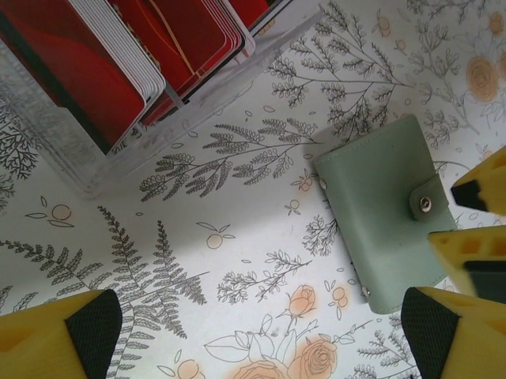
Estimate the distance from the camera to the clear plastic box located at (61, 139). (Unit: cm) 14.0
